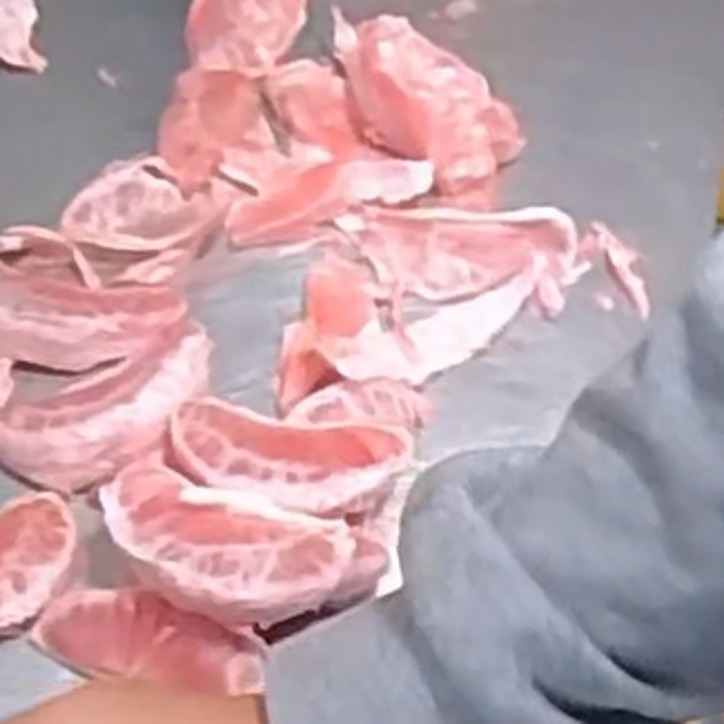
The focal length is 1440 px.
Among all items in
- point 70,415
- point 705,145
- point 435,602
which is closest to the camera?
point 435,602

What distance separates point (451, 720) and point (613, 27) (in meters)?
0.449

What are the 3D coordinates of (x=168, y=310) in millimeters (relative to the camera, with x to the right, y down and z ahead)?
(-81, -21, 601)

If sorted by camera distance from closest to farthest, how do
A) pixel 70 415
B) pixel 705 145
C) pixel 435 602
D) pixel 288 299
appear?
pixel 435 602
pixel 70 415
pixel 288 299
pixel 705 145

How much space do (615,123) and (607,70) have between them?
0.031 metres

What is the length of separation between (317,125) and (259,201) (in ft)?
0.159

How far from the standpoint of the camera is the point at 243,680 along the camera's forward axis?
50.1 centimetres

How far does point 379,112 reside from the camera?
67.1cm

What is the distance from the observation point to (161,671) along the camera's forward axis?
1.658 ft

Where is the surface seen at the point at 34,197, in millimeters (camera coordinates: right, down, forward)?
(-150, -76, 659)

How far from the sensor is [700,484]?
354 mm

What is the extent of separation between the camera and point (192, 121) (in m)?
0.650

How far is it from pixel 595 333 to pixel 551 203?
8.3 cm

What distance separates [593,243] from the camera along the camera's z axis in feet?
2.140

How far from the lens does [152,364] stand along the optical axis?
22.66 inches

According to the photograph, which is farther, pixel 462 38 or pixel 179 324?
pixel 462 38

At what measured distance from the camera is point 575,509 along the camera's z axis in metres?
0.376

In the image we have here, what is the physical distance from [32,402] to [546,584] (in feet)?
0.956

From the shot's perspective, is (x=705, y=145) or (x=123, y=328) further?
(x=705, y=145)

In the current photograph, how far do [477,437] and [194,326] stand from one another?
126 mm

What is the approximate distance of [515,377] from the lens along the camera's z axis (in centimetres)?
61.7

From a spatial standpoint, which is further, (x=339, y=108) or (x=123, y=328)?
(x=339, y=108)

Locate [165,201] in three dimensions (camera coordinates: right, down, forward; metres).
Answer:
(-0.088, -0.071, 0.646)
